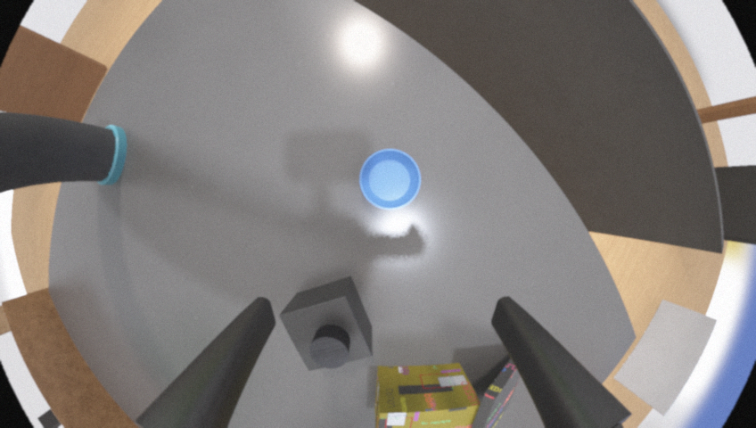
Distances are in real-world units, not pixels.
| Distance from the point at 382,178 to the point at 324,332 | 6 inches |
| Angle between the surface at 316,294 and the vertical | 0° |
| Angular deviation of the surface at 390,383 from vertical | 0° |
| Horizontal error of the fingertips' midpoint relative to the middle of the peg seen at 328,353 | 3 inches |
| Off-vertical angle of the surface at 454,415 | 90° |
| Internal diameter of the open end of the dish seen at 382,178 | 2 inches |
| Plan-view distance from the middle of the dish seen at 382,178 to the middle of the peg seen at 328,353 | 6 inches |
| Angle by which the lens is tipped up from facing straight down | 3° |
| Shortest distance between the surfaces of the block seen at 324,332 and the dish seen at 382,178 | 3 inches |
